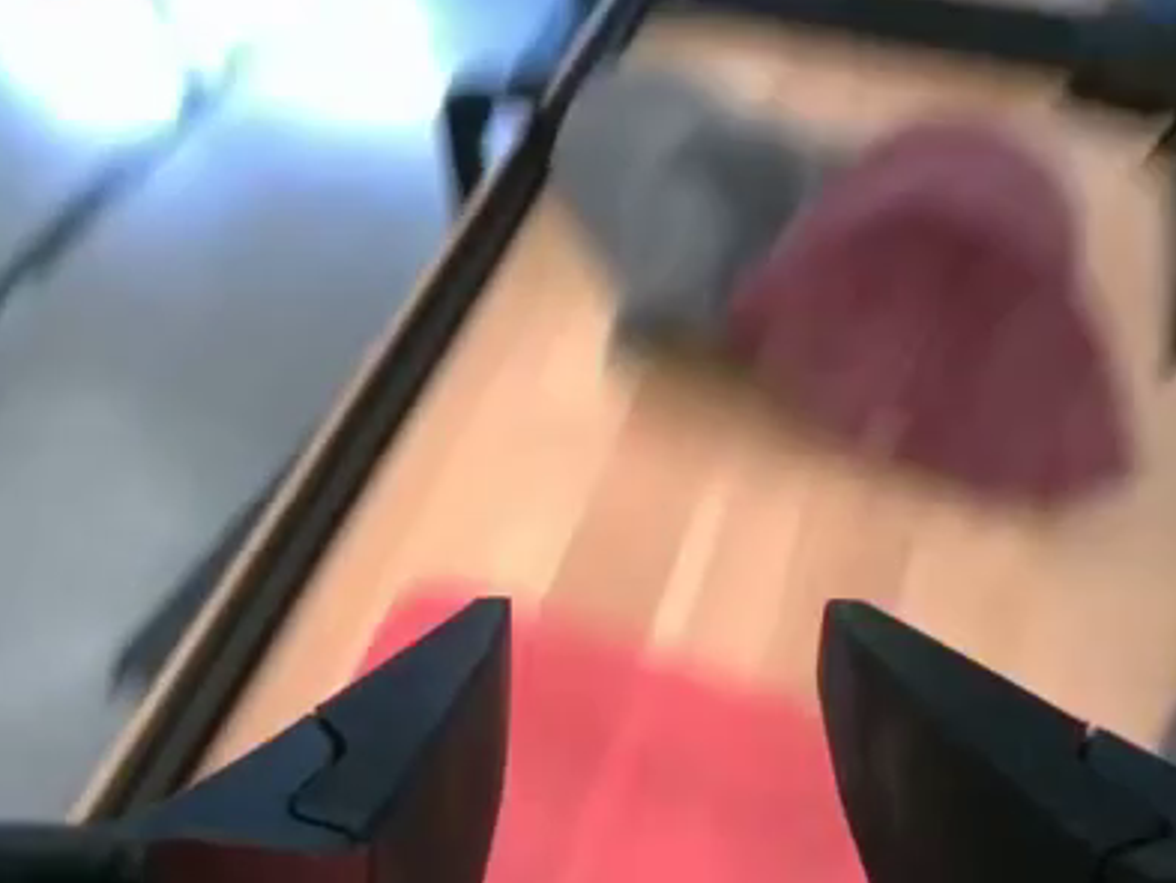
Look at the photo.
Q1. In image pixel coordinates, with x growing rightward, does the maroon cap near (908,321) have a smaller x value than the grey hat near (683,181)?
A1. No

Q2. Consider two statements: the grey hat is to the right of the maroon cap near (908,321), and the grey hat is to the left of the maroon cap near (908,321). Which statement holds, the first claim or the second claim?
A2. The second claim

